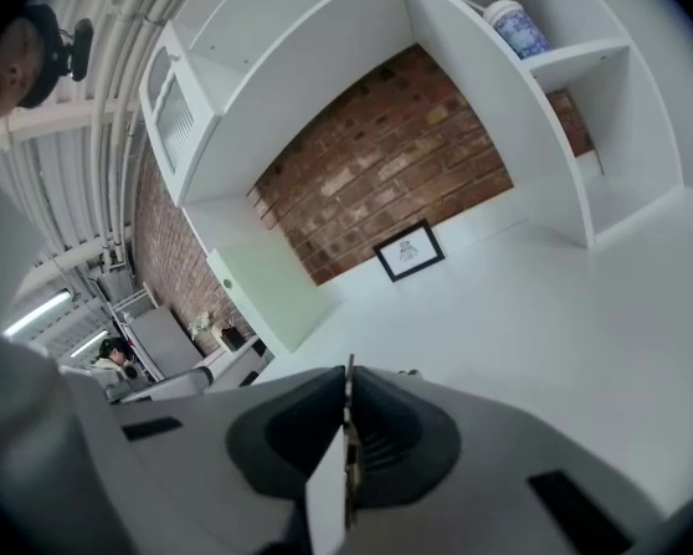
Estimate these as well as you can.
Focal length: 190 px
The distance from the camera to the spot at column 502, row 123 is 210 millimetres.
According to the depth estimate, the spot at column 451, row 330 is 229 millimetres from the camera.
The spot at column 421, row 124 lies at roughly 389 millimetres from the camera.
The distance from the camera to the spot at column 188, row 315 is 1602 millimetres.
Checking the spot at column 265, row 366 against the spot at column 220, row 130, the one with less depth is the spot at column 220, row 130.
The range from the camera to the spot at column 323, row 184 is 561 millimetres.
